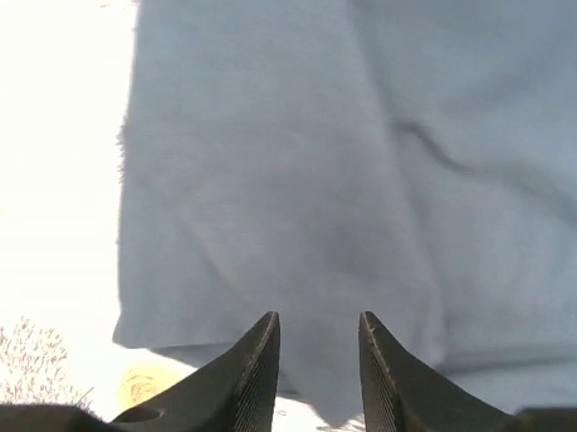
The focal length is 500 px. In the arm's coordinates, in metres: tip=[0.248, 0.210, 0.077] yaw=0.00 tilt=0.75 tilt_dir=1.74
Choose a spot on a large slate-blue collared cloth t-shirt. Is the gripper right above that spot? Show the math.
Large slate-blue collared cloth t-shirt: at (485, 142)
Spot straight below the gripper: (342, 284)
Offset right in the image ≈ 0.057 m
Offset up in the image ≈ 0.059 m
Image right, in the arm's axes = (cos(yaw), sin(yaw)) = (cos(0.00), sin(0.00)) = (1.000, 0.000)
Image up, in the arm's axes = (-sin(yaw), cos(yaw)) = (0.000, 1.000)
Move = offset right * image right + offset up * image up = 0.057 * (1.000, 0.000) + 0.059 * (0.000, 1.000) = (0.057, 0.059) m
Target = tip + move = (0.248, 0.210) + (0.057, 0.059) = (0.305, 0.269) m
Length of the move = sqrt(0.057^2 + 0.059^2) = 0.082 m
Lined up (within 0.02 m)? 0.082 >= 0.02, so no
